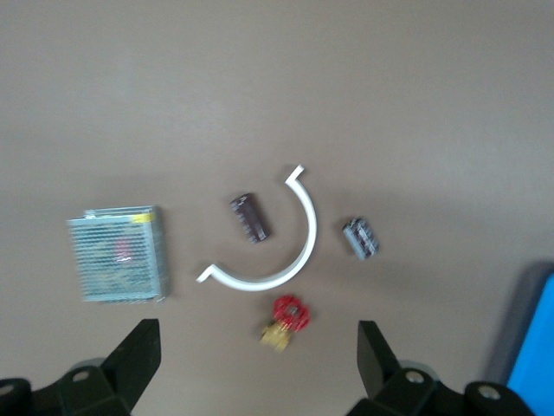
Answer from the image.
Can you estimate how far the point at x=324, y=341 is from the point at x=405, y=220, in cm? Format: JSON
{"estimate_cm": 20.4}
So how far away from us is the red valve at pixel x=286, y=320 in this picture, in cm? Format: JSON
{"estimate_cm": 42.8}
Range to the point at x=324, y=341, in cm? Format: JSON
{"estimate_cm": 47.4}
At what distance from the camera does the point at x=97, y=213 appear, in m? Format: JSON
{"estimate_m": 0.441}
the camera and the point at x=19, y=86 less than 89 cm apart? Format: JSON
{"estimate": true}
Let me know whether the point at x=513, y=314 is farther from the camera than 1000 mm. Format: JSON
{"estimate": false}
